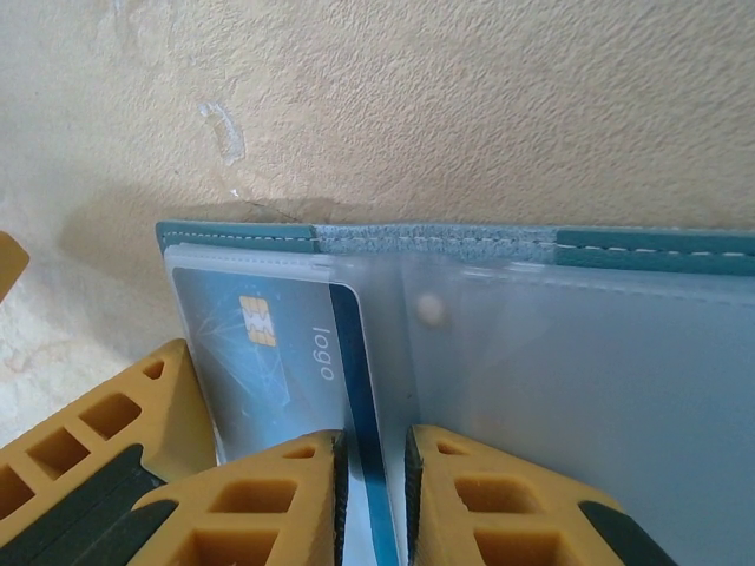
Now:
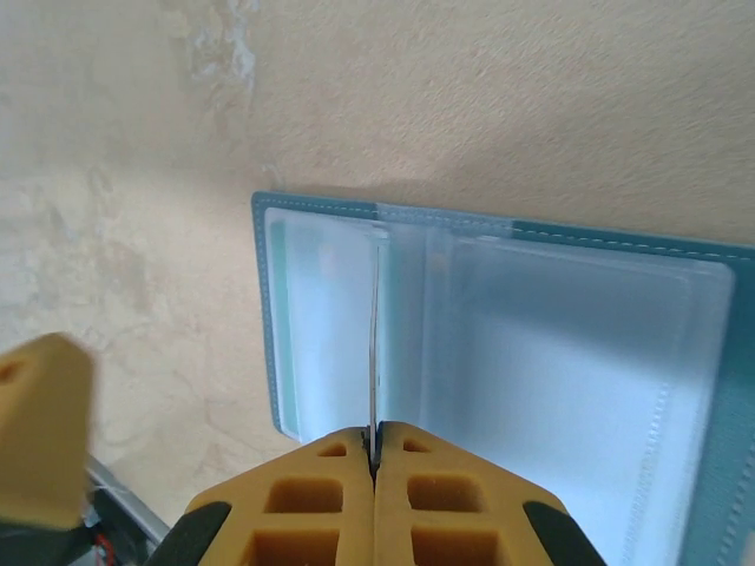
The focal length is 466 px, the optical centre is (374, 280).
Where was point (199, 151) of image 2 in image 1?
[100, 89]
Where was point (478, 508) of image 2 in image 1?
on the gripper
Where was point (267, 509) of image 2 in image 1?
on the gripper
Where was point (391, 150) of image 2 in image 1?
[449, 57]
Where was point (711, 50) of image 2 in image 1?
out of view
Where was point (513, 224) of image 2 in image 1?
moved
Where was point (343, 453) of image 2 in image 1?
on the gripper
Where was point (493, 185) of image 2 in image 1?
[701, 118]
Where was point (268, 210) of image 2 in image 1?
moved
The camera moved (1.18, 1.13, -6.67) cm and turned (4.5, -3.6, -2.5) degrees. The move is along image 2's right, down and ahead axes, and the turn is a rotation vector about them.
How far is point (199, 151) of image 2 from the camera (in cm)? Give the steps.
Match in image 1: (100, 89)
Lens distortion: small
Without the rotation = (100, 89) rotated by (-4.5, 3.6, 2.5) degrees = (152, 126)
Shift in x = 152 - 199 = -47 px
Pixels from centre = 152 - 374 = -222 px
Depth = (focal length * move right - pixels from centre * move ahead) / shift = (466 * 1.18 - (-222) * (-6.67)) / (-47) = (549.88 - 1480.74) / (-47) = -930.86 / (-47) = 19.8 cm
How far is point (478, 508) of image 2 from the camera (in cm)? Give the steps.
Match in image 1: it moves with the camera, so can't triangulate
Depth by eye ≈ 6.6 cm
